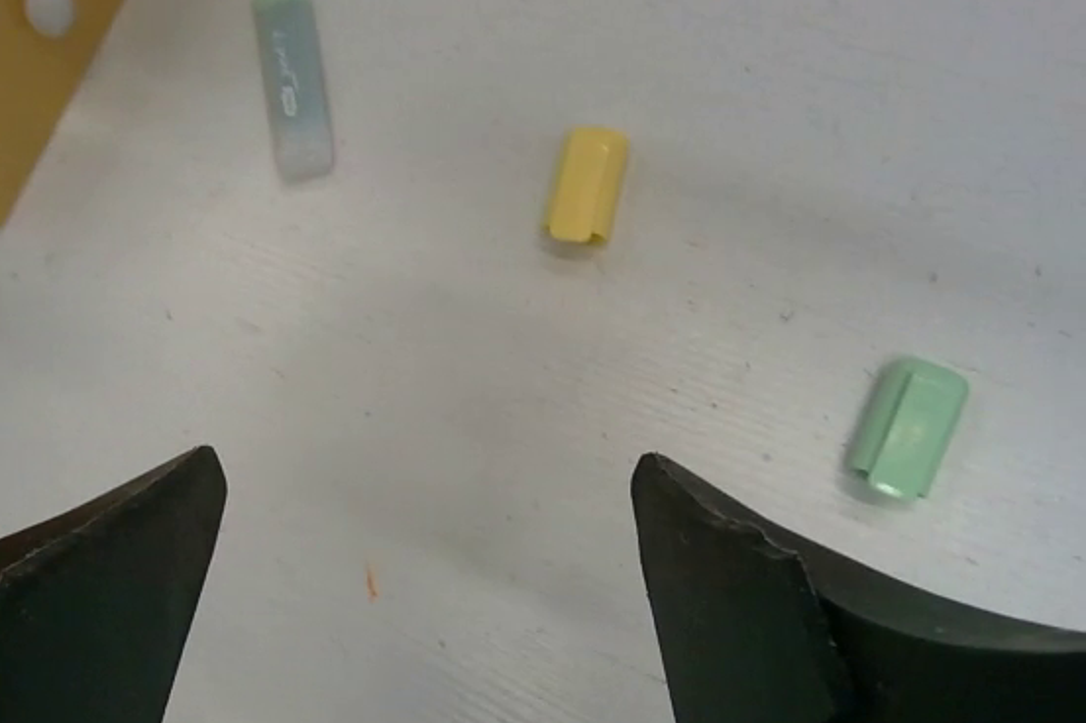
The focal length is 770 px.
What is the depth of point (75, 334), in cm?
32.2
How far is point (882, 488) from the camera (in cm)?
23.0
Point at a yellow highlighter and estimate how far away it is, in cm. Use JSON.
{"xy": [586, 187], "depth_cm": 26.5}
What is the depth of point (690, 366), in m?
0.264
